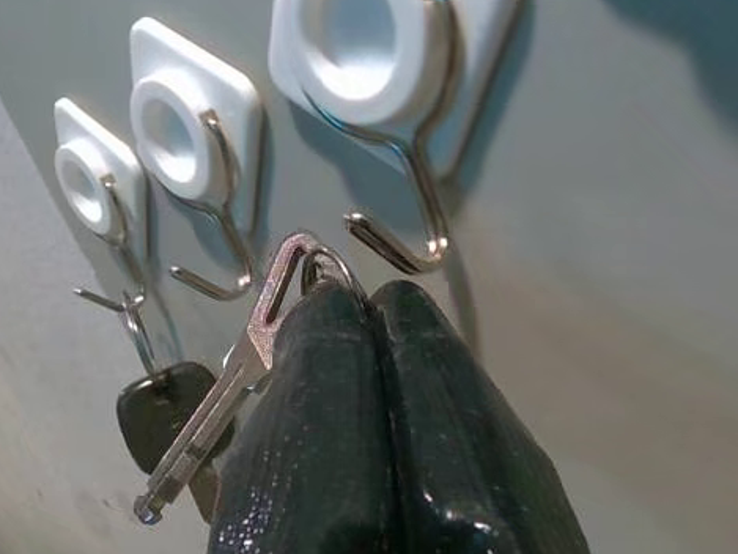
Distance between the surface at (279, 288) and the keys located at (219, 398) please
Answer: 2.9 cm
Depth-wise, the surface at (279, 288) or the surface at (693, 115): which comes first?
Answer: the surface at (693, 115)
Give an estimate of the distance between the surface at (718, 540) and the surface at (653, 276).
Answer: 4.5 cm
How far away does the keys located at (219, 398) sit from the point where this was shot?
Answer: 13.2 cm
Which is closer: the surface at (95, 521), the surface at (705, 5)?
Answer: the surface at (705, 5)
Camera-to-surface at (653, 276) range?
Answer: 9.0 cm
